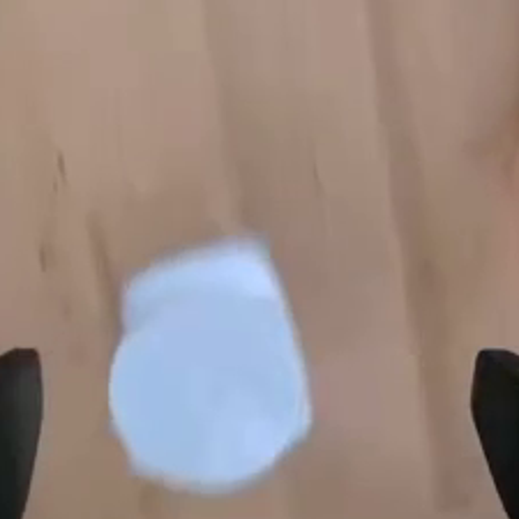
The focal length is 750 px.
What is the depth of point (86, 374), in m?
0.236
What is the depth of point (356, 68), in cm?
21.7
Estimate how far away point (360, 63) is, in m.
0.217
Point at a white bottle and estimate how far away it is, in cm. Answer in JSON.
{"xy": [208, 379], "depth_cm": 14.5}
